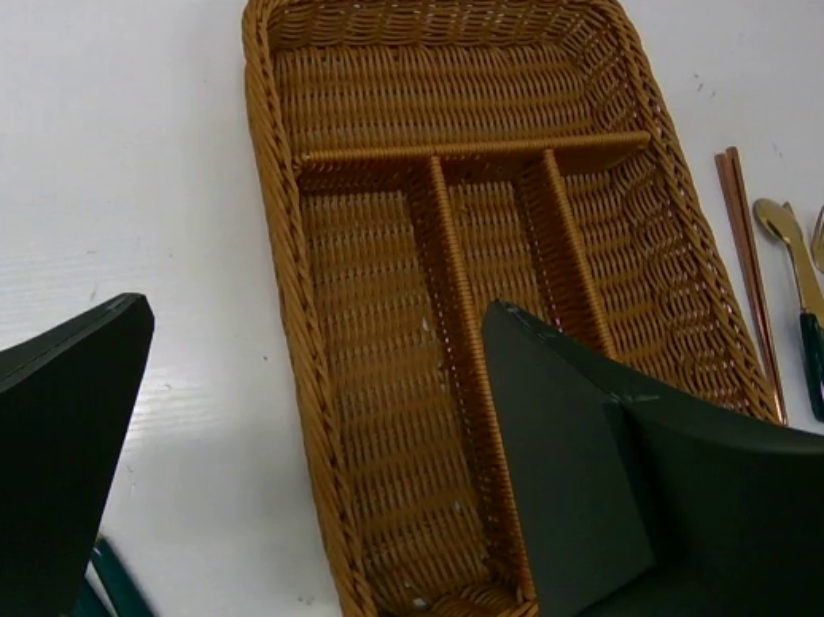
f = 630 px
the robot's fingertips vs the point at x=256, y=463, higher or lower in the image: higher
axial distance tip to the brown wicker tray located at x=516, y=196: 9.1 inches
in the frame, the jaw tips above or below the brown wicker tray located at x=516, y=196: below
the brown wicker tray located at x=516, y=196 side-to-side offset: right by 5.3 inches
